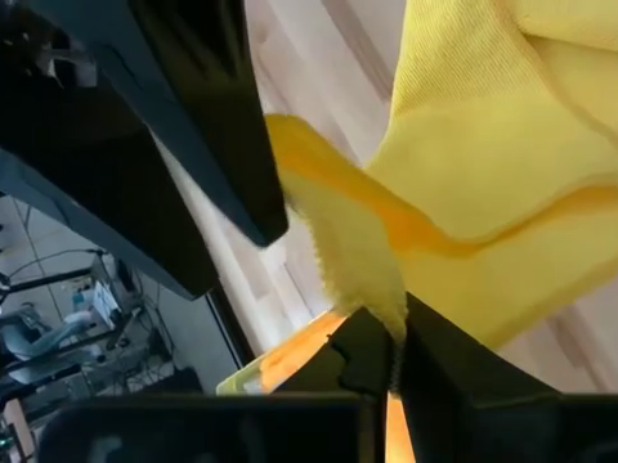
- Estimate how far from the lens the spot at (205, 250) is.
- 12 cm
- Range to the spot at (355, 94)?
- 32 cm
- How far is the spot at (552, 100) beyond the spot at (318, 214) as seen from the camera?
- 7 cm
- What's the z-distance of the spot at (151, 291) from the camera?
- 302 cm
- Work out how far the spot at (92, 259) is from the camera's viewpoint.
- 339 cm
- What depth does the camera see the spot at (461, 197) at?
- 19 cm
